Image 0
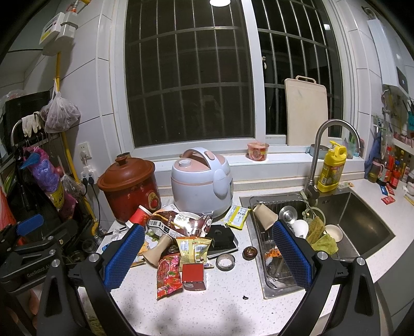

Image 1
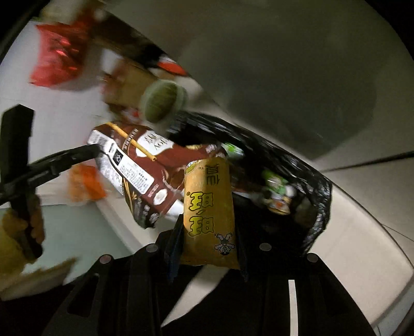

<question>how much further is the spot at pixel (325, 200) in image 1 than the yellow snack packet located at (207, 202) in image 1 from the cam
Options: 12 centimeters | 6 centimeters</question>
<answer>12 centimeters</answer>
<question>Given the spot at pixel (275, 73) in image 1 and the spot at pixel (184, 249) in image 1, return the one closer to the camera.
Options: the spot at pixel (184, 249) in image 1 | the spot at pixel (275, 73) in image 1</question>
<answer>the spot at pixel (184, 249) in image 1</answer>
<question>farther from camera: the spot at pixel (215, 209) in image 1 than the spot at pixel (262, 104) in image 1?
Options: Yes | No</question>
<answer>No</answer>
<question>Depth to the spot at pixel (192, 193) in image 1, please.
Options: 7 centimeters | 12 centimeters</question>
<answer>12 centimeters</answer>
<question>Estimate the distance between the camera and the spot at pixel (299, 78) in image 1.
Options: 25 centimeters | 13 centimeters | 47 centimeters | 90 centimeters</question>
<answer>13 centimeters</answer>
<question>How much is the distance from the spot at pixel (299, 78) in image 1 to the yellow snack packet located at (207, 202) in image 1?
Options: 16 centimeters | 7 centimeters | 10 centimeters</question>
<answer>16 centimeters</answer>
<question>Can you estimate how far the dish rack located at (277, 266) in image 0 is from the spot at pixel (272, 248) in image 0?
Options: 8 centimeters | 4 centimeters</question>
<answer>8 centimeters</answer>
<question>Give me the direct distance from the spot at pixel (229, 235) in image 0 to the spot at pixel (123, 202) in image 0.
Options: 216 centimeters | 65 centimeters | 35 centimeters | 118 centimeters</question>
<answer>35 centimeters</answer>
